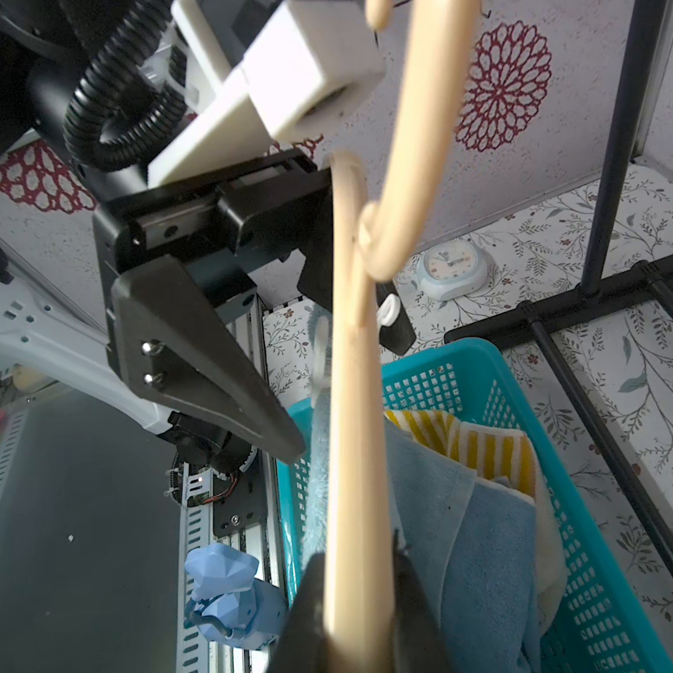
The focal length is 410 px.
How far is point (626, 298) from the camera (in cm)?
54.0
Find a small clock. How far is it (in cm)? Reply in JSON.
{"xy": [452, 271], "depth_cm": 63.8}
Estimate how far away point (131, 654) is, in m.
0.477
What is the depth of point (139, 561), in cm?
53.9
